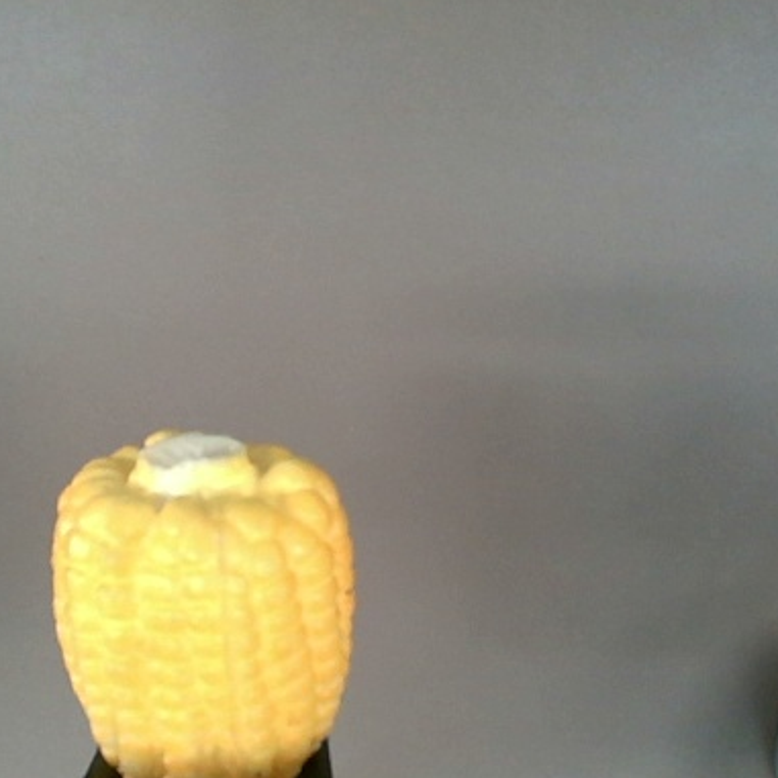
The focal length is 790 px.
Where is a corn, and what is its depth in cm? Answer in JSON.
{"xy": [203, 599], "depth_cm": 11.4}
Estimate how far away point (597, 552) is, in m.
0.47
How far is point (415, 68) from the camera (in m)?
0.38
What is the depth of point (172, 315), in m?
0.43
